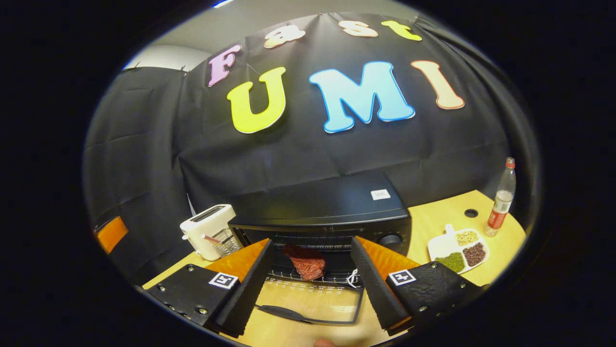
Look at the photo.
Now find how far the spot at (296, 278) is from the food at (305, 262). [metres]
0.041 m

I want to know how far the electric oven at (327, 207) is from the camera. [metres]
0.246 m

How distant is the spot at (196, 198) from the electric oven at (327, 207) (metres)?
0.829 m

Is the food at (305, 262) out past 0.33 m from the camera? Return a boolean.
false

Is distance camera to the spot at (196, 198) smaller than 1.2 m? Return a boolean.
true

